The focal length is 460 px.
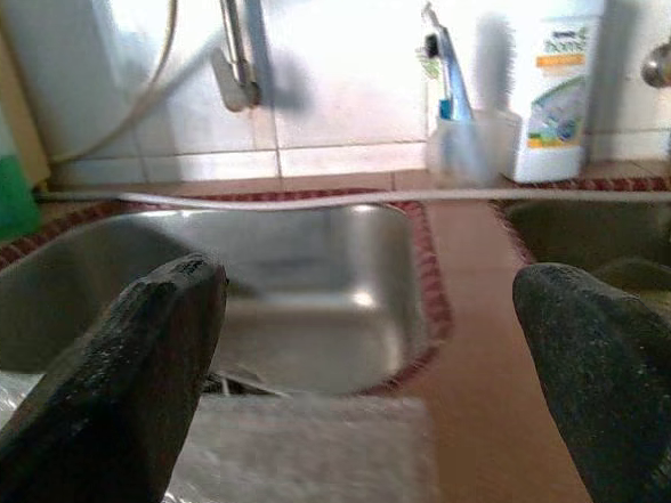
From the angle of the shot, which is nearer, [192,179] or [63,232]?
[63,232]

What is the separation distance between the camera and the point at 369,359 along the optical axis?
492mm

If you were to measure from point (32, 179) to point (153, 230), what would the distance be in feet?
0.583

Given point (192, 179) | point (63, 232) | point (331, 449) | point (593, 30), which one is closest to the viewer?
point (331, 449)

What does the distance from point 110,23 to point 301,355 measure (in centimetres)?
45.8

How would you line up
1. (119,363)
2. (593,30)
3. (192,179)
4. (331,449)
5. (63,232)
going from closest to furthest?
(119,363), (331,449), (593,30), (63,232), (192,179)

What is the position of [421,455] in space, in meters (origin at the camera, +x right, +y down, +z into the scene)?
(0.033, 0.079, 0.179)

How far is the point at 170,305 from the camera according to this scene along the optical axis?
0.242 feet

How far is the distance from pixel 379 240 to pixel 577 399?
1.399 ft

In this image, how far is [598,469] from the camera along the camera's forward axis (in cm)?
7.3

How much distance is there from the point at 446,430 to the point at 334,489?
65 millimetres

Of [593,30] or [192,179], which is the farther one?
[192,179]

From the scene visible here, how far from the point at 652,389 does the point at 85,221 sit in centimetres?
58.4

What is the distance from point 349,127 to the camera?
57.0 centimetres

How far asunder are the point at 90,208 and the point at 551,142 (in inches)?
20.95

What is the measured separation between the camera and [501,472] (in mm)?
187

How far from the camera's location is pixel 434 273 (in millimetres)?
346

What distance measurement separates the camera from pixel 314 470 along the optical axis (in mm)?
173

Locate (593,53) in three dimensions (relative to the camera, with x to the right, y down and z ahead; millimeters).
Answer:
(254, -195, 447)

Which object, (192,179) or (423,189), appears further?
(192,179)

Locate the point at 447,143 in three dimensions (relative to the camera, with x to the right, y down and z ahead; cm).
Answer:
(11.3, -11.0, 46.1)

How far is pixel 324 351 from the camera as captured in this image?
51.5cm

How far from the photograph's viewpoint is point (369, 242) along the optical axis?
0.515 metres
